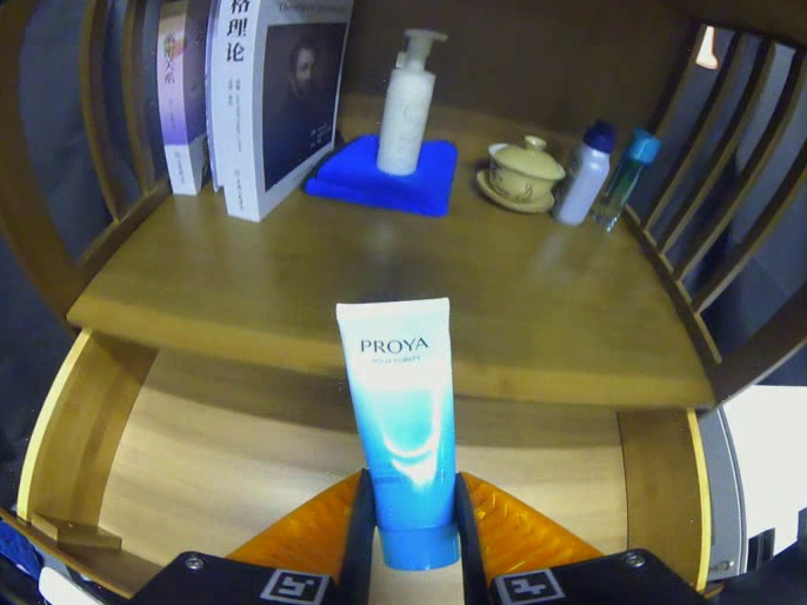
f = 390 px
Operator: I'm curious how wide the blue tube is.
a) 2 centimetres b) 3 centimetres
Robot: b
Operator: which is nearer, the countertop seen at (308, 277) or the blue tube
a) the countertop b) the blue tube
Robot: b
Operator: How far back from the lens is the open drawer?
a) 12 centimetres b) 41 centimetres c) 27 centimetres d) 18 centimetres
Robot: c
